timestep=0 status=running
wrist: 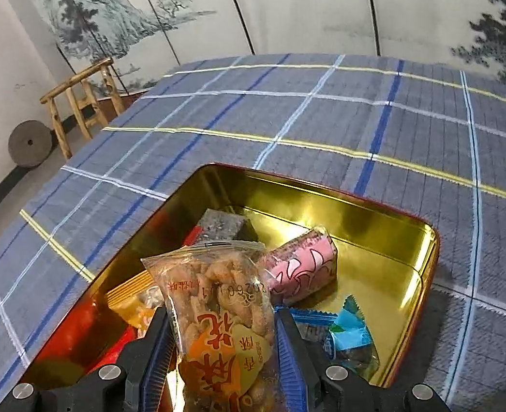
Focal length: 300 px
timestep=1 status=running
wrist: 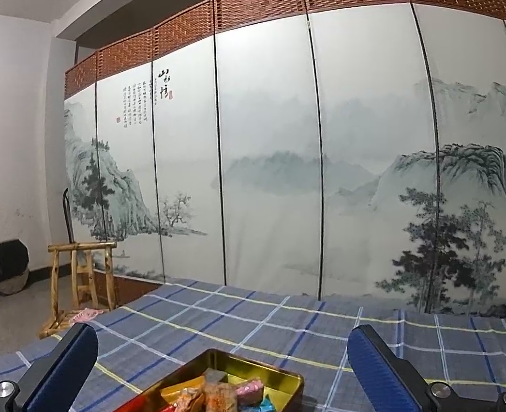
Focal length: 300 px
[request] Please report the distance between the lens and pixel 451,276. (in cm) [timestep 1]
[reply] 100.8 centimeters, roughly.
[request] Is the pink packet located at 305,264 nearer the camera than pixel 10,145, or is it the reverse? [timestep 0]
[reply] Closer: the pink packet located at 305,264
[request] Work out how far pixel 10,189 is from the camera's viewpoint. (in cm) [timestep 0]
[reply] It's roughly 223.2 centimeters from the lens.
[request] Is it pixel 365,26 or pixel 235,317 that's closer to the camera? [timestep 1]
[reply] Pixel 235,317 sits closer.
